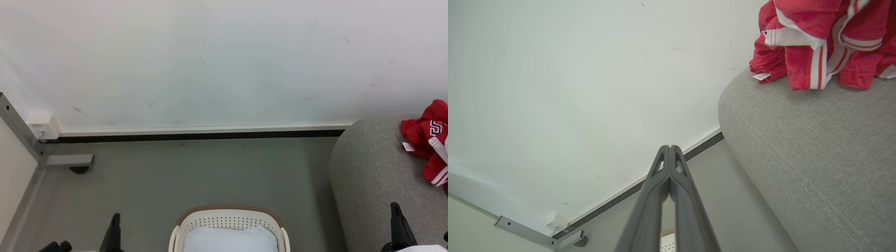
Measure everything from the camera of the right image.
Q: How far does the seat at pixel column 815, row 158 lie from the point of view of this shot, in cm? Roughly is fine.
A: 18 cm
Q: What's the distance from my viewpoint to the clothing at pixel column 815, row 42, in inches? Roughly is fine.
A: 6 in
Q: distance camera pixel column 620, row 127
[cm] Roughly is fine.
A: 69 cm
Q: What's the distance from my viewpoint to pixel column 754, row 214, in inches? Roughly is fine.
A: 20 in
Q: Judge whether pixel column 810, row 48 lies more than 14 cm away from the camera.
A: yes
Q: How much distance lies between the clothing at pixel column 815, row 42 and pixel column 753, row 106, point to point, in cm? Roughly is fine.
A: 14 cm
